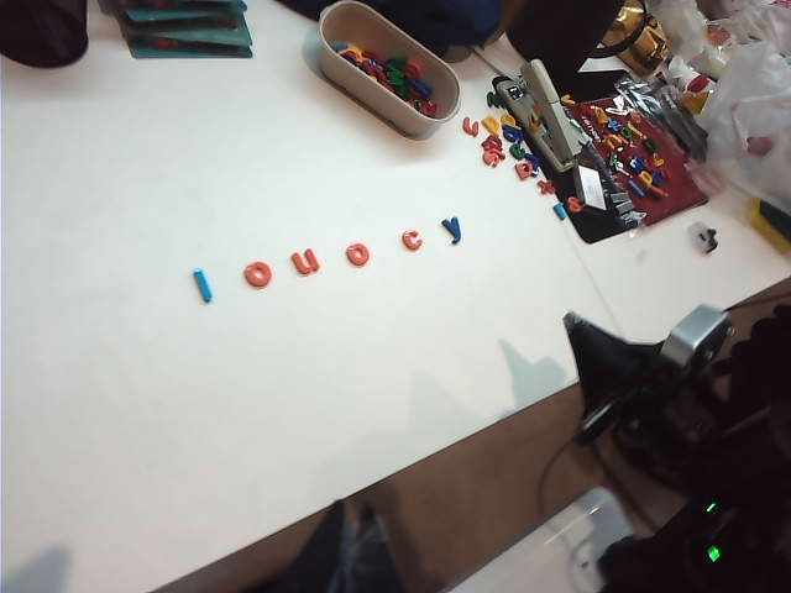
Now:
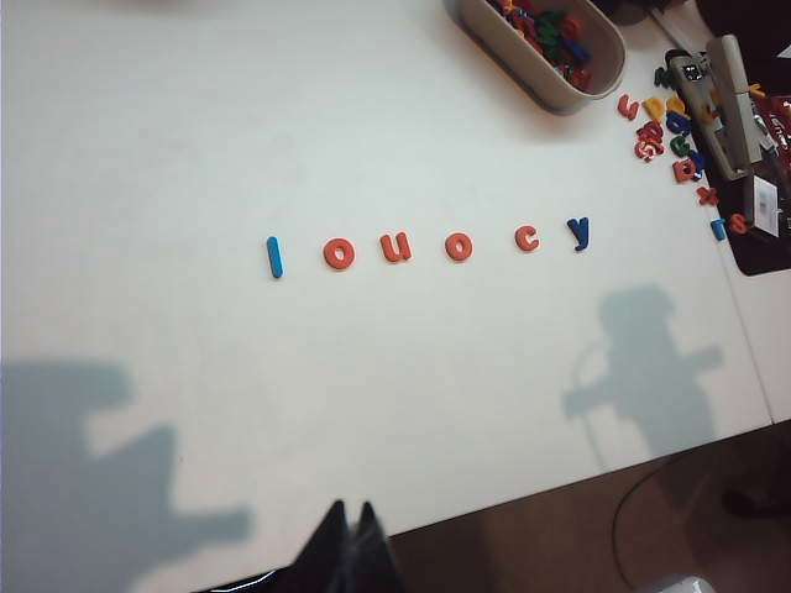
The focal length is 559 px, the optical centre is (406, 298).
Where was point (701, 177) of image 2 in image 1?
[538, 173]
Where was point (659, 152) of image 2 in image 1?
[502, 158]
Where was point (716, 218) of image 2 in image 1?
[556, 202]
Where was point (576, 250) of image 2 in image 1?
[453, 243]
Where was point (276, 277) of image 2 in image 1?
[207, 302]
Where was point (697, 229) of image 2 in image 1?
[543, 213]
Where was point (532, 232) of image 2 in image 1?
[415, 234]
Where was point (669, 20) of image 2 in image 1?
[489, 54]
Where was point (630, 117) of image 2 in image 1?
[474, 134]
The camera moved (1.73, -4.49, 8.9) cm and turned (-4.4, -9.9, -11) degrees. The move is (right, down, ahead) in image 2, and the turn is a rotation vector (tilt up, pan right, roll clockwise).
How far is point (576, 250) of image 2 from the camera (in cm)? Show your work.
Same point in image 1: (453, 243)
Lens distortion: small
With the camera's turn undone = (453, 243) rotated by (4.4, 9.9, 11) degrees = (568, 217)
Disparity in y = 217 - 250 = -33 px
Pixels from centre = 217 - 298 = -81 px
Depth = (focal length * move down - pixels from centre * move ahead) / disparity = (559 * (-4.49) - (-81) * 8.9) / (-33) = (-2509.91 - (-720.9)) / (-33) = -1789.01 / (-33) = 54.2 cm
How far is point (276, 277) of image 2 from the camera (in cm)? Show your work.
Same point in image 1: (207, 302)
Lens distortion: small
With the camera's turn undone = (207, 302) rotated by (4.4, 9.9, 11) degrees = (316, 232)
Disparity in y = 232 - 277 = -45 px
Pixels from centre = 232 - 298 = -66 px
Depth = (focal length * move down - pixels from centre * move ahead) / disparity = (559 * (-4.49) - (-66) * 8.9) / (-45) = (-2509.91 - (-587.4)) / (-45) = -1922.51 / (-45) = 42.7 cm
